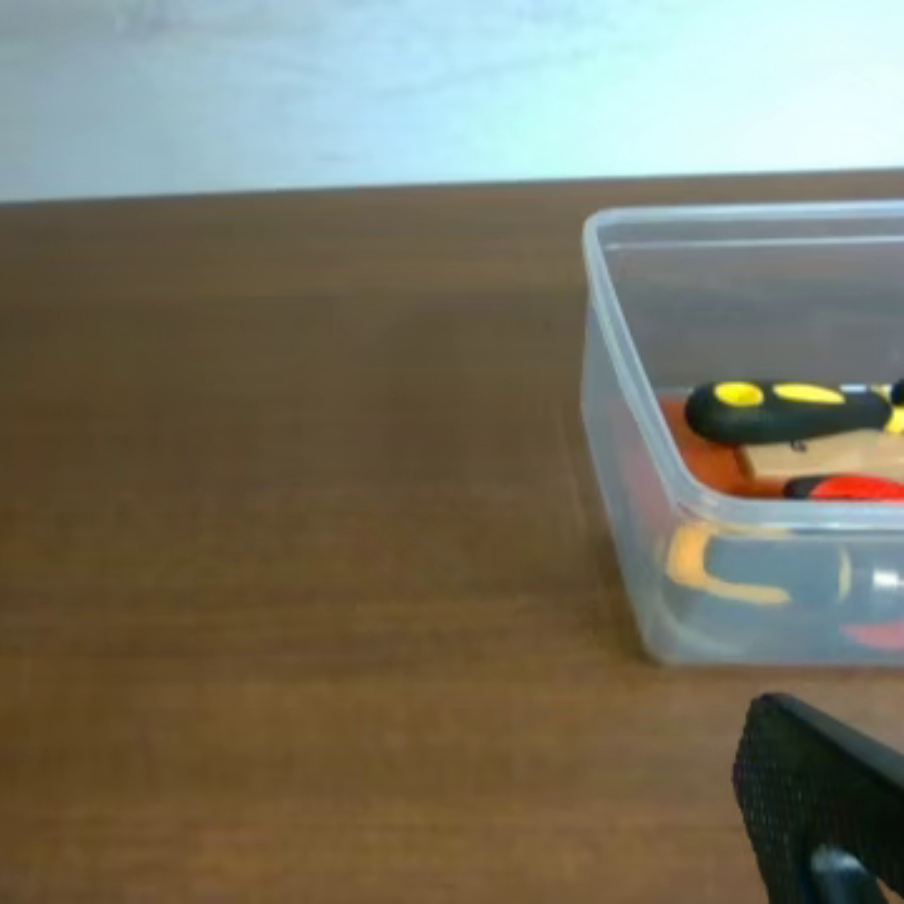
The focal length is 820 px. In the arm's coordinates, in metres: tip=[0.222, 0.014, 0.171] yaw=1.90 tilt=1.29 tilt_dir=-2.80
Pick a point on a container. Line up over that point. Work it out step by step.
Container: pixel (885, 553)
Where the gripper would land: below the image
Gap right in the image ≈ 0.163 m
Gap up in the image ≈ 0.122 m
Image right, in the arm's axes = (cos(yaw), sin(yaw)) = (cos(1.90), sin(1.90)) = (-0.323, 0.946)
Image up, in the arm's axes = (-sin(yaw), cos(yaw)) = (-0.946, -0.323)
Move = gap right × image right + gap up × image up = 0.163 × (-0.323, 0.946) + 0.122 × (-0.946, -0.323) = (-0.168, 0.115) m
New position = tip + move = (0.222, 0.014) + (-0.168, 0.115) = (0.054, 0.129) m
Length of the move = √((-0.168)² + 0.115²) = 0.204 m
Already lined up (within 0.02 m)? 0.204 ≥ 0.02, so no
